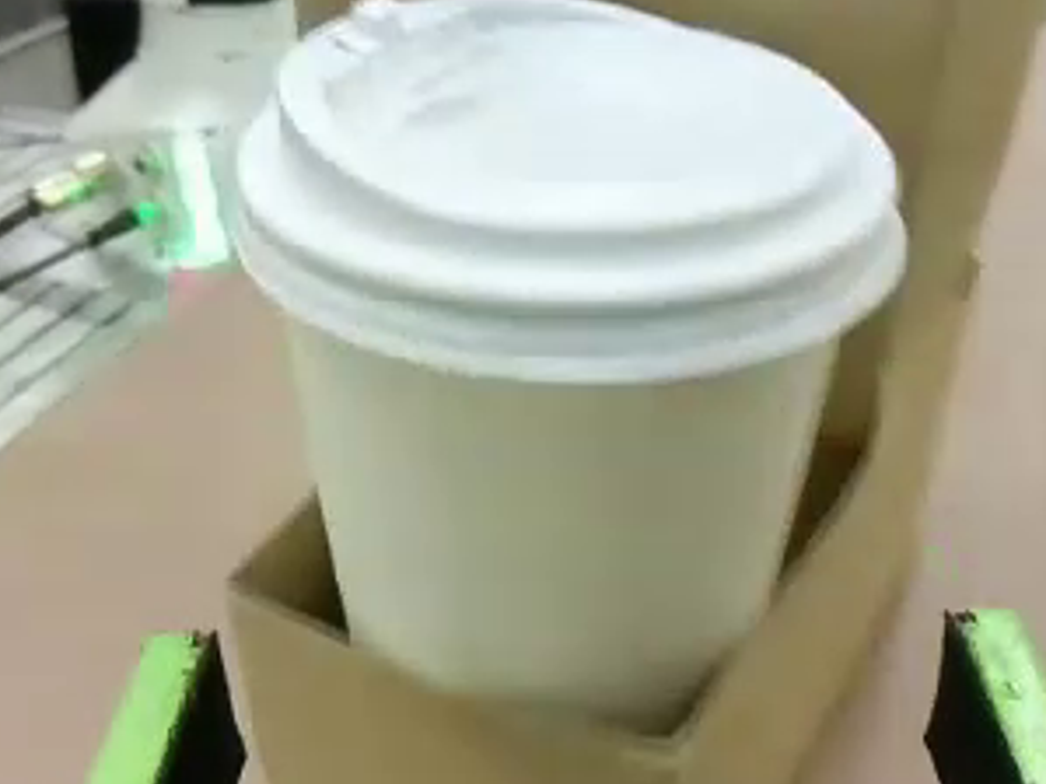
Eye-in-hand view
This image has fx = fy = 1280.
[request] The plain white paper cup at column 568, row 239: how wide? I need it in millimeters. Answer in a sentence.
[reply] I'd say 82 mm.
